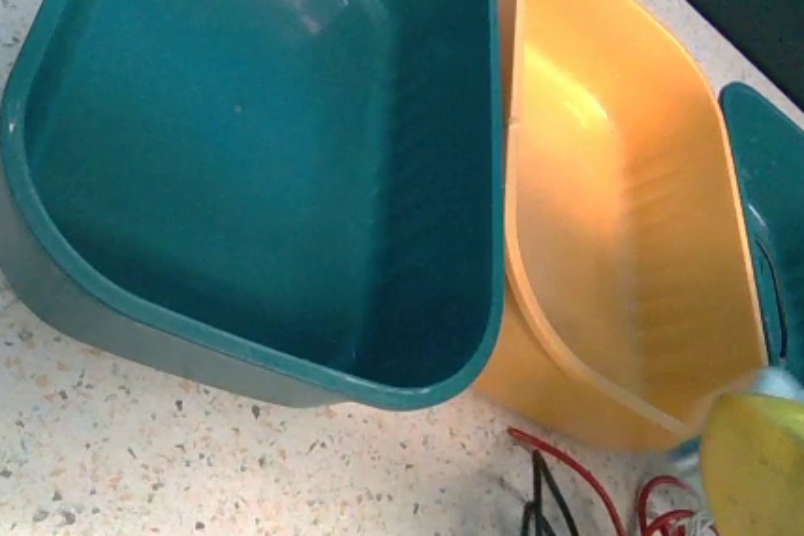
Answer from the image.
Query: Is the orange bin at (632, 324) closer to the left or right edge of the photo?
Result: Right.
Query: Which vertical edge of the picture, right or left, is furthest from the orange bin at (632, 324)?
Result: Left.
